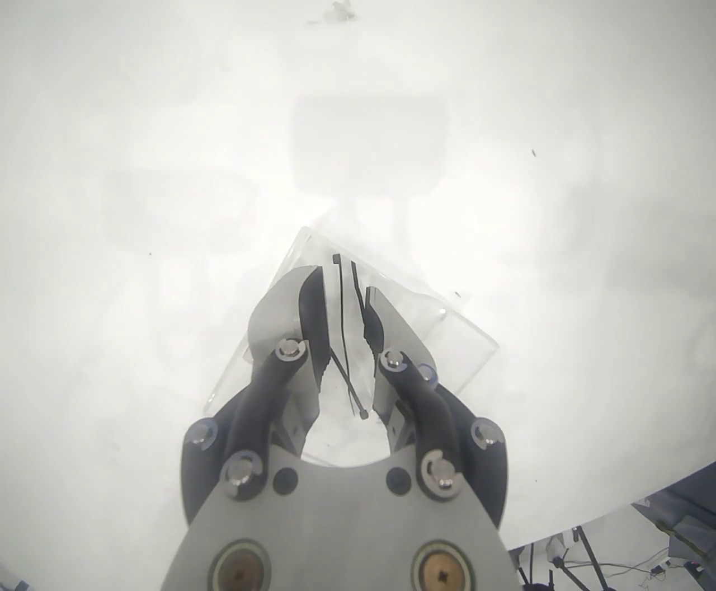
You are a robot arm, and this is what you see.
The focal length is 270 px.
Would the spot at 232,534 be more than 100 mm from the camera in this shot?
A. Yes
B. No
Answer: B
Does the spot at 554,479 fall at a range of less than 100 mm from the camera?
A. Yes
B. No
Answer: B
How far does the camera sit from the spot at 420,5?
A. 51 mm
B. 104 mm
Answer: B
